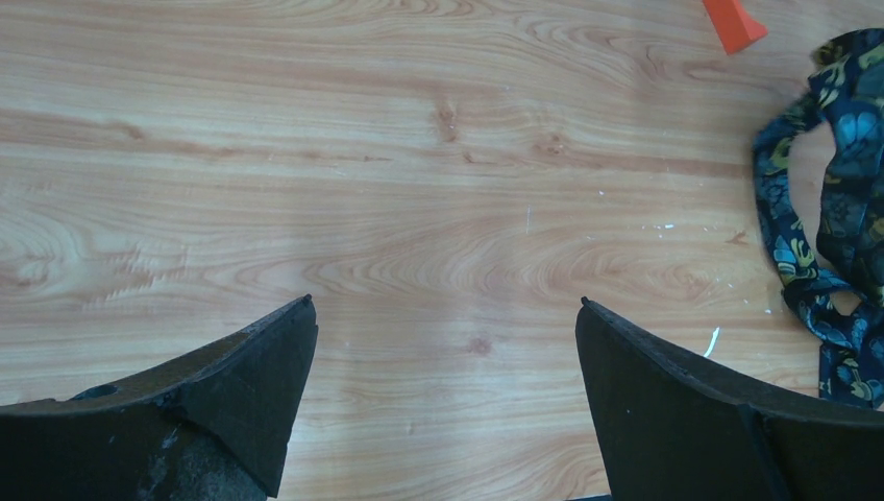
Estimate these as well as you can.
How distant is the blue-patterned fabric at pixel column 842, row 99 from the gripper fingertips? A rough figure will do. Answer: Approximately 363 millimetres
